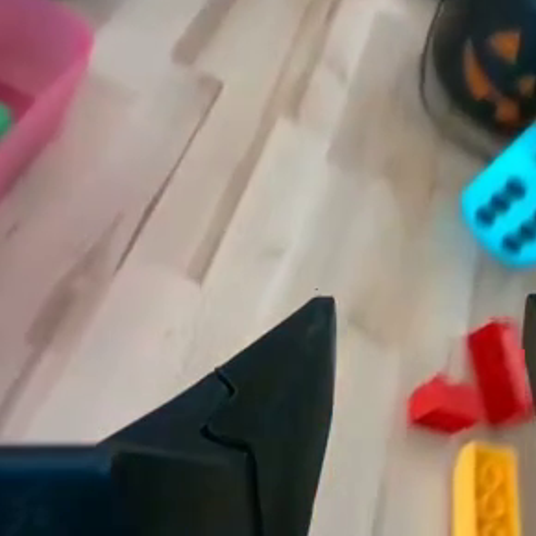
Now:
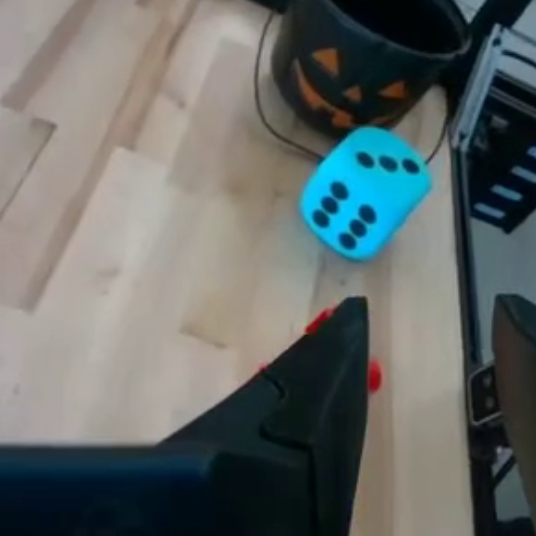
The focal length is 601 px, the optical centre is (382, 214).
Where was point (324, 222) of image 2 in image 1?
[488, 222]
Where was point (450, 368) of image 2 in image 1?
out of view
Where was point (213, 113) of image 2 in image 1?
[371, 90]
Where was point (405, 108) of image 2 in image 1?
out of view
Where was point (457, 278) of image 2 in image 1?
out of view
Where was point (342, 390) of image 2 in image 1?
on the gripper
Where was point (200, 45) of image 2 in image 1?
[357, 16]
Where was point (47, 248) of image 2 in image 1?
[214, 216]
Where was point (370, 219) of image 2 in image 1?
out of view
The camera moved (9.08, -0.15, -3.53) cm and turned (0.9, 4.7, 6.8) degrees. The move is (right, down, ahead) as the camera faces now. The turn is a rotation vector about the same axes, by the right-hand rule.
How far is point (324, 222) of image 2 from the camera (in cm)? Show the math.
In image 1: (488, 222)
Lens distortion: small
With the camera's turn undone = (488, 222) rotated by (-0.9, -4.7, -6.8) degrees = (439, 222)
Disparity in x = 439 - 324 = 115 px
Pixels from centre = 439 - 382 = 57 px
Depth = (focal length * move right - pixels from centre * move ahead) / disparity = (601 * 9.08 - 57 * (-3.53)) / 115 = (5457.08 - (-201.21)) / 115 = 5658.29 / 115 = 49.2 cm
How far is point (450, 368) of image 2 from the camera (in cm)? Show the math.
In image 1: out of view, so can't triangulate
Depth: about 49.5 cm
